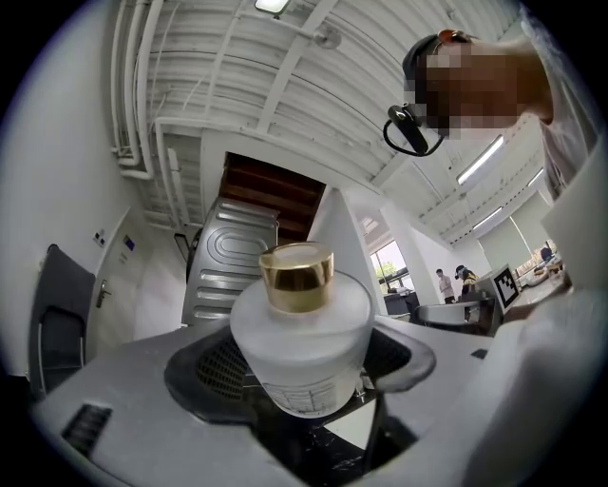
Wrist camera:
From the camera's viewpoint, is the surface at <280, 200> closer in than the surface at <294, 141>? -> No
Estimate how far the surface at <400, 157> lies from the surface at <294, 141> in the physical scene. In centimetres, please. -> Approximately 141cm
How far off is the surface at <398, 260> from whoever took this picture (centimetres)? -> Approximately 611cm
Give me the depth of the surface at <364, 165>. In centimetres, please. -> Approximately 175cm
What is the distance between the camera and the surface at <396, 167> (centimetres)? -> Approximately 162cm
